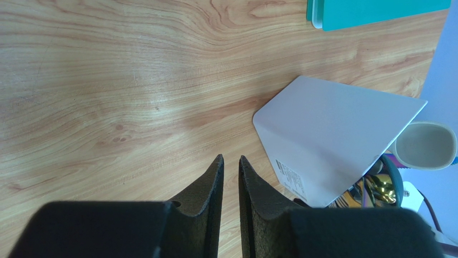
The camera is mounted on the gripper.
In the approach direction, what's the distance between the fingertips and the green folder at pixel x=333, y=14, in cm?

approx. 18.4 centimetres

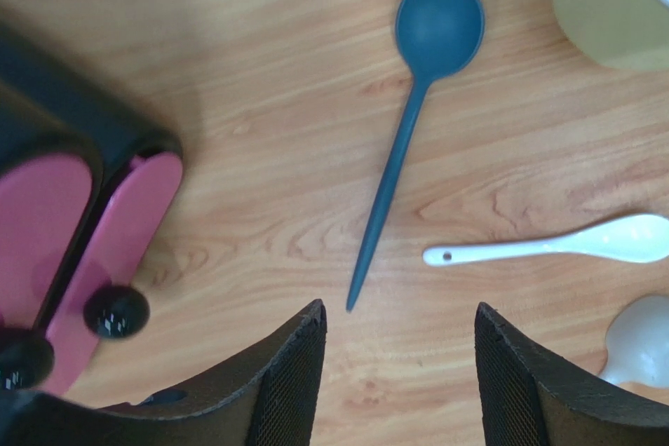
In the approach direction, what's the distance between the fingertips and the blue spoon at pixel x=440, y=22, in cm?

approx. 13.2 centimetres

